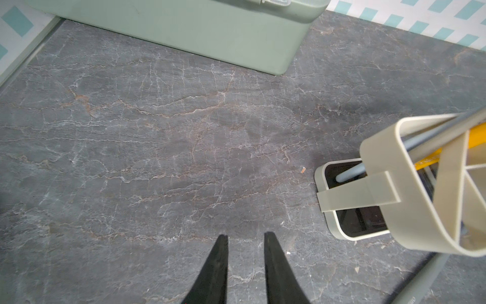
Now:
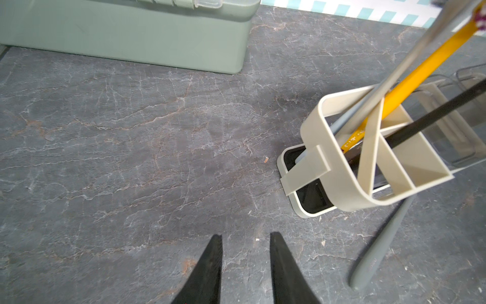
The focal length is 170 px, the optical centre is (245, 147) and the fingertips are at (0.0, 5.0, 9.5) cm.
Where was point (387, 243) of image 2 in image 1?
[428, 284]
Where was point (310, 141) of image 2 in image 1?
[376, 165]
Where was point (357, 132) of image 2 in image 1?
[420, 161]
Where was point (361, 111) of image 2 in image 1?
[436, 141]
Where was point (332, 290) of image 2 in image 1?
out of view
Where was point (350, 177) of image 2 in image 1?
[434, 217]
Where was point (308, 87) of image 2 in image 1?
[352, 100]
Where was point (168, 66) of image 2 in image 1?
[212, 58]
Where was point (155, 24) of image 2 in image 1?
[212, 14]
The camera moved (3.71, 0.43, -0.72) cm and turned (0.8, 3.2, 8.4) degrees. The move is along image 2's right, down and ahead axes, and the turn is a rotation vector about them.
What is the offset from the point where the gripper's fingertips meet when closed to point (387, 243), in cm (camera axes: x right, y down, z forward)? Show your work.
Same point in image 1: (428, 284)
Lens distortion: small
With the camera's turn undone = (428, 284) rotated by (-0.8, -3.2, -8.4) degrees = (427, 253)
Parallax in x = 427 − 387 = 40 px
Pixels from centre = 427 − 245 = 182 px
Depth = (focal length × move right − pixels from centre × move ahead) / parallax = (170 × 3.71 − 182 × (-0.72)) / 40 = (630.7 − (-131.04)) / 40 = 761.74 / 40 = 19.0 cm
Right of the camera ≈ 15.9 cm
Down from the camera ≈ 10.1 cm
Offset = (right, down, depth) − fingertips = (15.9, 10.1, 19.0) − (0.0, 5.0, 9.5) = (15.9, 5.1, 9.5) cm
Between the fingers? no
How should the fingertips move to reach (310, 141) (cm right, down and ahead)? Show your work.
Same point in image 1: (376, 165)
Lens distortion: small
With the camera's turn undone = (376, 165) rotated by (-0.8, -3.2, -8.4) degrees = (363, 149)
Parallax in x = 363 − 310 = 53 px
Pixels from centre = 363 − 245 = 118 px
Depth = (focal length × move right − pixels from centre × move ahead) / parallax = (170 × 3.71 − 118 × (-0.72)) / 53 = (630.7 − (-84.96)) / 53 = 715.66 / 53 = 13.5 cm
Right of the camera = (x − centre x) × depth / focal length = (310 − 245) × 13.5 / 170 = 5.2 cm
Down from the camera = (y − centre y) × depth / focal length = (141 − 147) × 13.5 / 170 = -0.5 cm
Offset = (right, down, depth) − fingertips = (5.2, -0.5, 13.5) − (0.0, 5.0, 9.5) = (5.2, -5.5, 4.0) cm
Between the fingers? no
